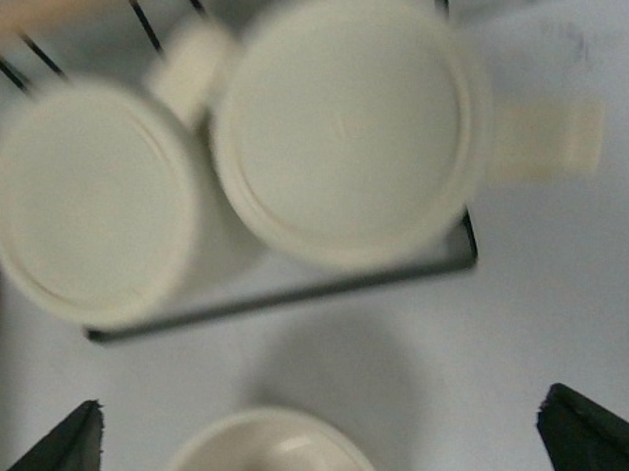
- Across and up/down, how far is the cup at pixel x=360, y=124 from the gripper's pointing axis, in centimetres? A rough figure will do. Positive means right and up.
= +2, +3
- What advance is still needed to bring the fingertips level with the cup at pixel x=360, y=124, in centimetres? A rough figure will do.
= 7
